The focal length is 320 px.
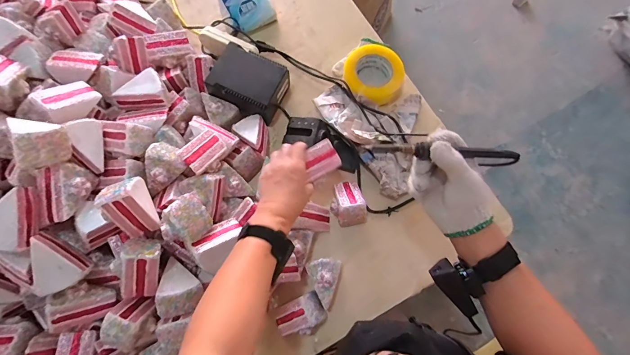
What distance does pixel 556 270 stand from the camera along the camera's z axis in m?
1.321

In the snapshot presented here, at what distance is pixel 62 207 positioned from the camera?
474 millimetres

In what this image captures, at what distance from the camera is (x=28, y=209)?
0.464 m

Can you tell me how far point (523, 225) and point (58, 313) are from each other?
1630 millimetres

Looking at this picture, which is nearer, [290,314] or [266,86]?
[290,314]

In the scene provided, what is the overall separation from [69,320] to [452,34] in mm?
1884

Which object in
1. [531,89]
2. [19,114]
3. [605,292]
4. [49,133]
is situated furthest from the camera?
[531,89]

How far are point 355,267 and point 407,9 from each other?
1.488 m

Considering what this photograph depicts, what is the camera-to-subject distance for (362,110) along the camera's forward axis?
691 mm

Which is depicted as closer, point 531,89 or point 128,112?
point 128,112

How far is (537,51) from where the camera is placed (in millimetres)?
1619

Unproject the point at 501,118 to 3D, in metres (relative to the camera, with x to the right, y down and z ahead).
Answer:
(0.873, -0.276, 1.508)

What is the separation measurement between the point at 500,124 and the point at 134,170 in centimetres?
152.8

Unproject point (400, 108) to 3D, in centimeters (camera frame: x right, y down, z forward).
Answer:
(18.9, -15.3, 71.5)

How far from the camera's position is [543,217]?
1.420 m

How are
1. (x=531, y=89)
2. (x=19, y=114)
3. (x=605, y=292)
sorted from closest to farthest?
(x=19, y=114), (x=605, y=292), (x=531, y=89)

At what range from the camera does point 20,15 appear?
2.129 feet

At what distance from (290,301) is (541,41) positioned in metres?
1.833

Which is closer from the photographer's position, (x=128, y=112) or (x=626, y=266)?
(x=128, y=112)

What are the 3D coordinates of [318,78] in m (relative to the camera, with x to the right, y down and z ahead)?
(0.008, -0.225, 0.737)

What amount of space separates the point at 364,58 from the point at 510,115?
1.128 metres

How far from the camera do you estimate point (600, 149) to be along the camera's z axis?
59.33 inches

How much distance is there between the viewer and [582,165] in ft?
4.857
